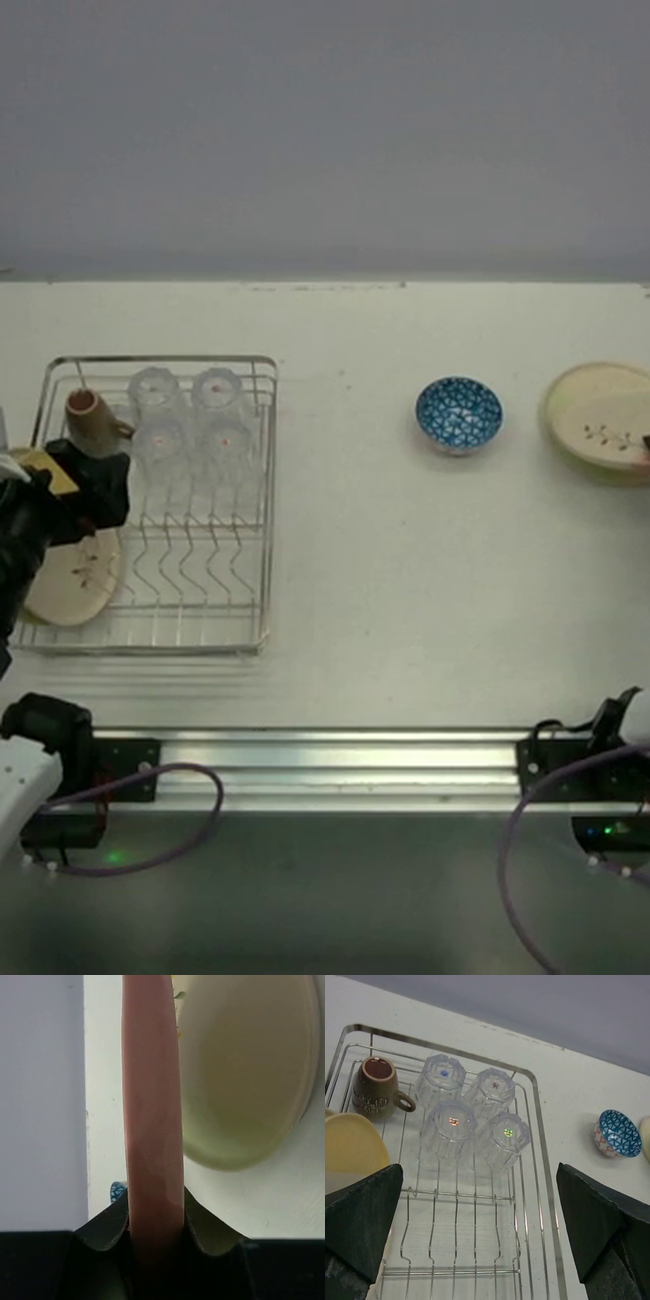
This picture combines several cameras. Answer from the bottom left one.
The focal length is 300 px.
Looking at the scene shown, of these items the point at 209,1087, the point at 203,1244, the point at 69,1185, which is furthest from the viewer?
the point at 69,1185

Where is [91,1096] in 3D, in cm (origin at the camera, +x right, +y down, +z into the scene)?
(-12.8, -7.5, 53.6)

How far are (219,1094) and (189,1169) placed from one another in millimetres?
113

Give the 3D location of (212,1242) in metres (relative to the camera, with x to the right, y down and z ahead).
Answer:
(0.012, 0.026, 0.074)

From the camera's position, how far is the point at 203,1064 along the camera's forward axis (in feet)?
0.793

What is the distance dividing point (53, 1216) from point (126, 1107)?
84.5cm

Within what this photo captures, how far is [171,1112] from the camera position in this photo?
8.2 cm

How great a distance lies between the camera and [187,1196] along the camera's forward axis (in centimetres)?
11.8

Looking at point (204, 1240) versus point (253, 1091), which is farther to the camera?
point (253, 1091)

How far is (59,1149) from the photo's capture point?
669mm

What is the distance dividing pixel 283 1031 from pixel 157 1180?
139 mm

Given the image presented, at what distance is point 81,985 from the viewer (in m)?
0.455

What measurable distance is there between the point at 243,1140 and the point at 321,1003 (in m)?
0.106

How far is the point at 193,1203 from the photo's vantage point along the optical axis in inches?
4.29

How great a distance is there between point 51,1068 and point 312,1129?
0.460m

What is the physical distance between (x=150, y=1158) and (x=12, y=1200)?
2.379ft

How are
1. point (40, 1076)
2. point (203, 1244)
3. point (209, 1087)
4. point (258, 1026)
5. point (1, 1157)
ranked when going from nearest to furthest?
point (203, 1244)
point (258, 1026)
point (209, 1087)
point (40, 1076)
point (1, 1157)

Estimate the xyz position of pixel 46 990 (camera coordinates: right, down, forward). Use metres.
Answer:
(-0.170, -0.216, 0.435)

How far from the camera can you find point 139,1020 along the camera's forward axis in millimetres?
80

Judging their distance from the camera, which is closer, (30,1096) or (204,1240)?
(204,1240)

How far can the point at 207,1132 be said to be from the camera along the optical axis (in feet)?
0.858

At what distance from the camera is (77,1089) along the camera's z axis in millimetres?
584

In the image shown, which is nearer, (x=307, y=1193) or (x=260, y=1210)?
(x=307, y=1193)
